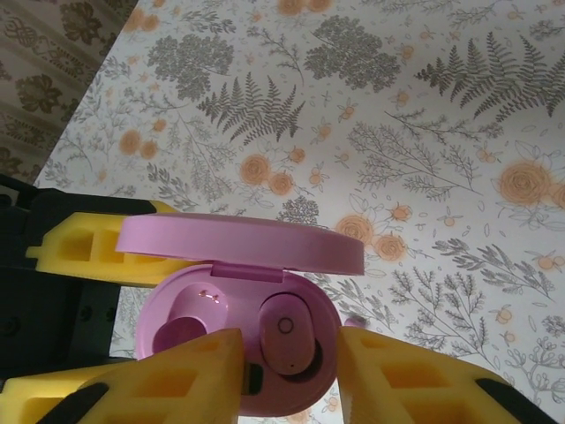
1. What's the depth of the spot at (163, 286) in this frame? (in inches)
around 3.9 in
2. what is distance between the spot at (76, 210) and the spot at (163, 286)
(in inches)
around 1.6 in
3. Which of the two, the spot at (321, 118) or the spot at (380, 390), is further from the camera?
the spot at (321, 118)
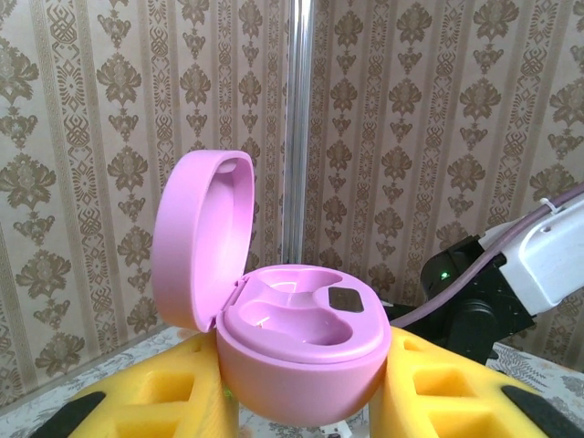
4. What's the depth of the spot at (547, 364) in this frame? (in inches)
around 23.6 in
5. what is distance between the spot at (547, 364) and the spot at (42, 226)
(in inches)
around 32.5 in
6. Which of the two, the spot at (377, 293) or the spot at (42, 226), is further from the camera?
the spot at (377, 293)
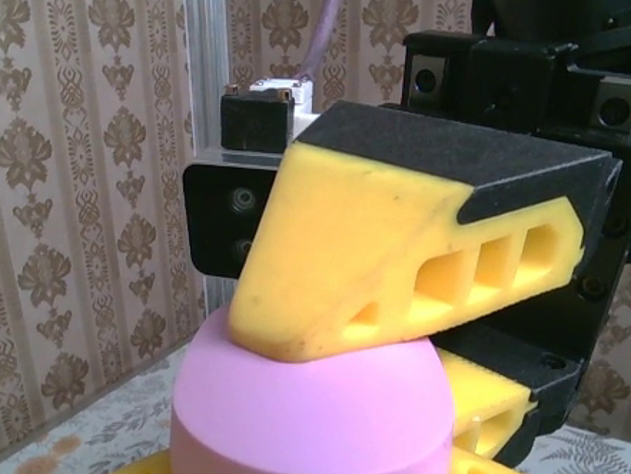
7. What's the depth of the spot at (505, 202) in this frame? (in inches)
around 3.4 in
8. what is distance between the spot at (45, 178) and the spot at (274, 72)
(in inches)
around 12.7 in
9. Which of the two, the spot at (222, 450) or the spot at (45, 178), is further from the camera?
the spot at (45, 178)
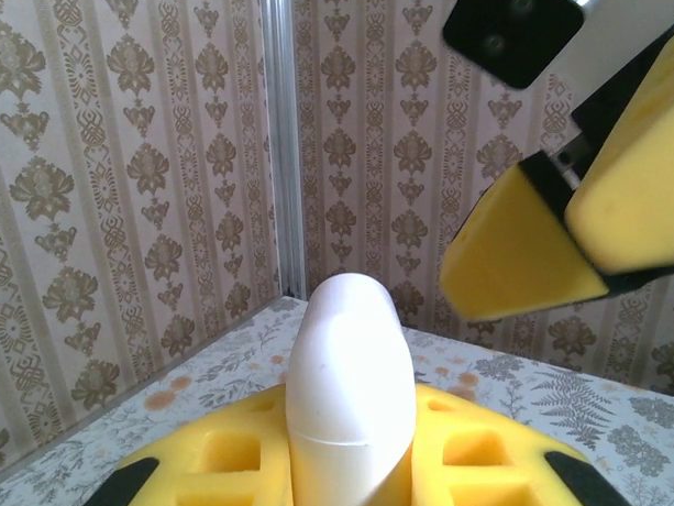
10. What's the depth of the spot at (358, 57) in this frame? (in inches)
around 28.0 in
11. what is distance between the spot at (358, 57) and the spot at (234, 271)
(in inches)
around 17.1 in
12. Which of the two, the spot at (269, 219) or the spot at (148, 408), is further from the camera?
the spot at (269, 219)
